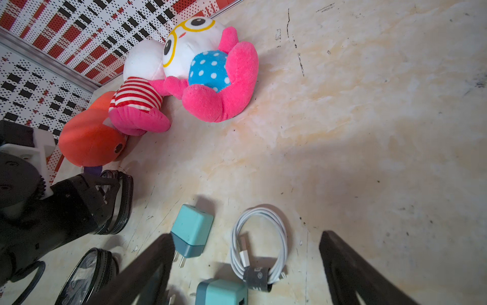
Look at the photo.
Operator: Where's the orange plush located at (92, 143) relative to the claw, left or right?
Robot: Left, no doubt.
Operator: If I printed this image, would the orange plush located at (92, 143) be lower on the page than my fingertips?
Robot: No.
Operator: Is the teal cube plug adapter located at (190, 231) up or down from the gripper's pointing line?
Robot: Move down.
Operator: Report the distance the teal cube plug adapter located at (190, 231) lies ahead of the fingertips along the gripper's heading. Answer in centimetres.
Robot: About 7.5 cm.
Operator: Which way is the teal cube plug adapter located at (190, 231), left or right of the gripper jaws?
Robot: Left, judging by the image.
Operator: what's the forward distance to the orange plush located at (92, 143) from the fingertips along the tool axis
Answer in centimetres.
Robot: 21.7 cm along the approach axis.
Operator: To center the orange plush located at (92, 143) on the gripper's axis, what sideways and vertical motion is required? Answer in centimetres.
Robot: Go 28.1 cm to the left and 4.0 cm down.
